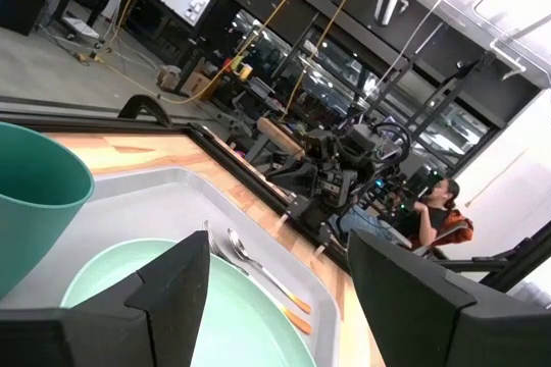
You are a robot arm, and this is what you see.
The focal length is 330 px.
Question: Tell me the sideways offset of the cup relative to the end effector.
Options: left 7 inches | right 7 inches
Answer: left 7 inches

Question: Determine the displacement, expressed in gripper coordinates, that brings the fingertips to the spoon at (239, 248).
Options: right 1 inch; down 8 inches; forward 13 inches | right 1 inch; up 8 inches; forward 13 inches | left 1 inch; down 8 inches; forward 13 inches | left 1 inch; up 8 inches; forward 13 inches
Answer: left 1 inch; down 8 inches; forward 13 inches

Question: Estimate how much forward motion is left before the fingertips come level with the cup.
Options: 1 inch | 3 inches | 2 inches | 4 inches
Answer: 4 inches

